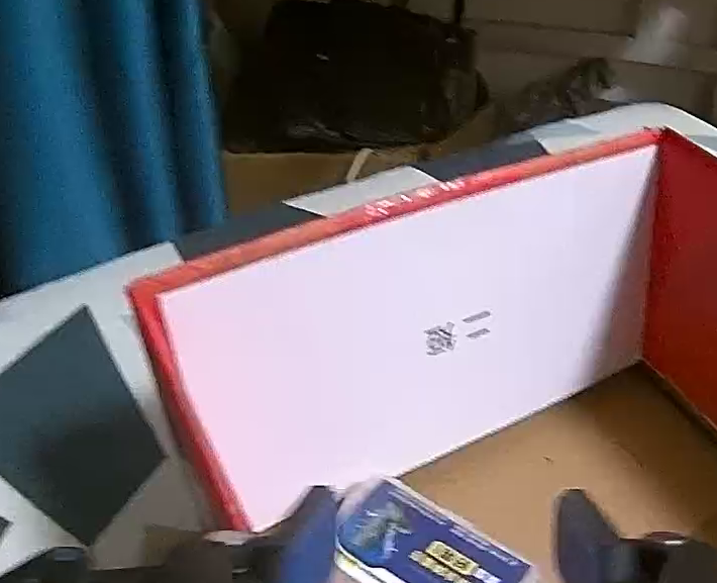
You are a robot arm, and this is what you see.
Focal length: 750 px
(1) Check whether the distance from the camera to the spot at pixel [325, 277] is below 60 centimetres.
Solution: Yes
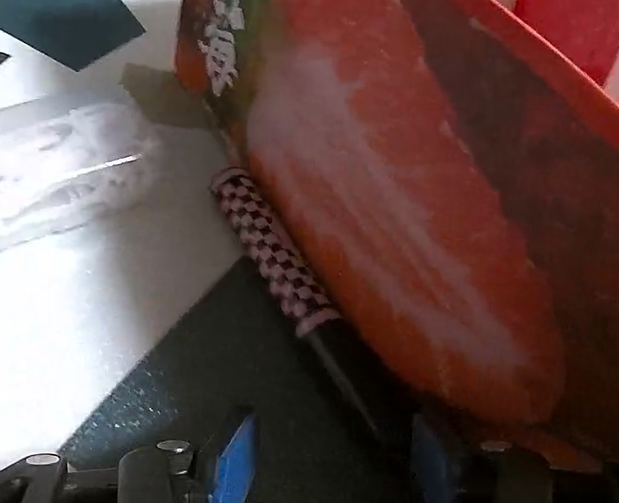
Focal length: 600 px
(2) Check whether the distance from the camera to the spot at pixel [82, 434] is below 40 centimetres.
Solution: Yes
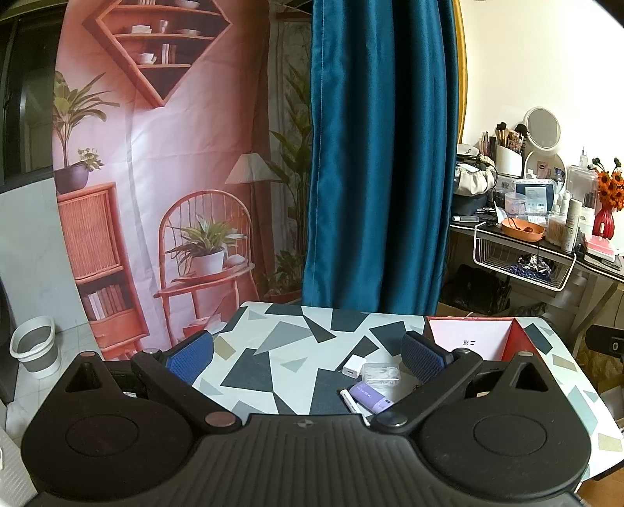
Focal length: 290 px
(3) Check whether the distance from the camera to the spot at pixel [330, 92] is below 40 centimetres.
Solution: No
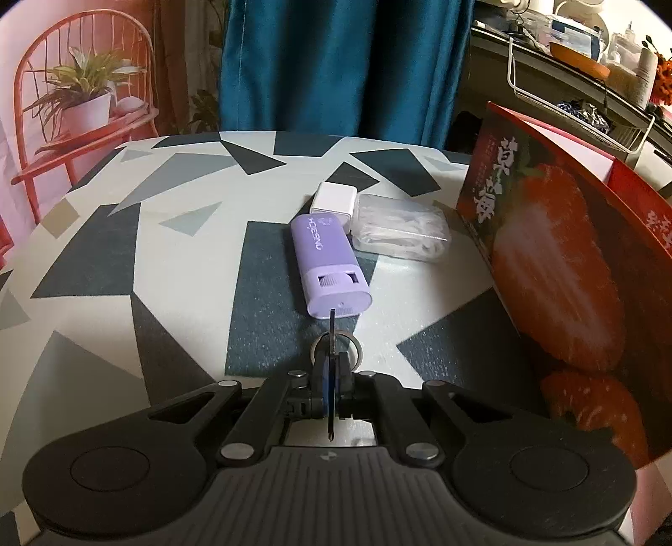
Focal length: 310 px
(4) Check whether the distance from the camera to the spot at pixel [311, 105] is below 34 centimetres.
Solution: No
